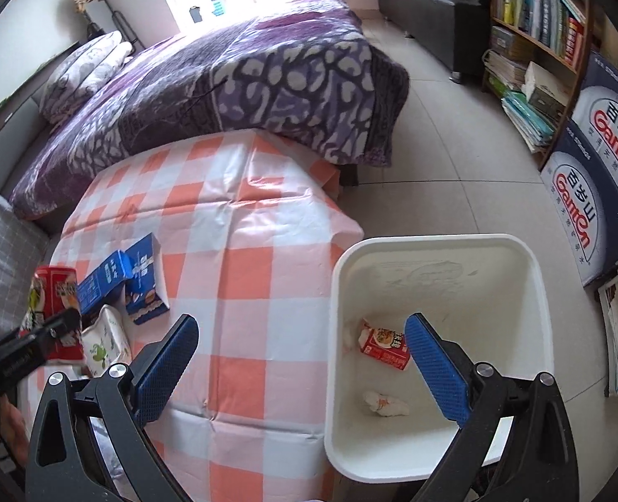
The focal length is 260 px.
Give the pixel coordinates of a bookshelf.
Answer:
(544, 30)

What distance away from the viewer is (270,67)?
1.110ft

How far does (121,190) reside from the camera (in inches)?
14.41

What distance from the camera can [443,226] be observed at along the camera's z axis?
51.7 centimetres

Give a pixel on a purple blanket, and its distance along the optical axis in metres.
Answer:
(241, 79), 0.353 metres

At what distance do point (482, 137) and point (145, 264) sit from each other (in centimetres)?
90.9

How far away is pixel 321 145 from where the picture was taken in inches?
16.08

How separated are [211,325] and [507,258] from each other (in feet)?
1.06

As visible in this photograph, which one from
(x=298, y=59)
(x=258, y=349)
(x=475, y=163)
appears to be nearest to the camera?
(x=258, y=349)

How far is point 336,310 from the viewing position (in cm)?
21.3

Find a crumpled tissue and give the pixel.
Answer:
(386, 403)

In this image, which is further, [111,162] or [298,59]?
[111,162]

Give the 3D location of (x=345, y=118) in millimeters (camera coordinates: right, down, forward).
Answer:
(57, -205, 356)

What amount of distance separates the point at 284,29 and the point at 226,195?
421 millimetres

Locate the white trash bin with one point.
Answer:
(540, 308)

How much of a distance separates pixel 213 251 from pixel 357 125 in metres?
0.30

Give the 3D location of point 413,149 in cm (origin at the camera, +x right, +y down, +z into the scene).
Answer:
(29.5, -28.4, 63.7)

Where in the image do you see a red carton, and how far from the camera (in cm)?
(382, 343), 39.2 cm

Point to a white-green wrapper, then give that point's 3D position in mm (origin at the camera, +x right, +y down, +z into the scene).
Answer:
[106, 345], at (-232, 111, 211)

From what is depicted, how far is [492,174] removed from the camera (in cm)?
55.3

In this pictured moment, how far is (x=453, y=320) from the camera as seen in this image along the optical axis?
1.266ft

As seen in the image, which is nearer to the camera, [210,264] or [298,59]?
[210,264]

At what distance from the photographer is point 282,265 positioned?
9.70 inches
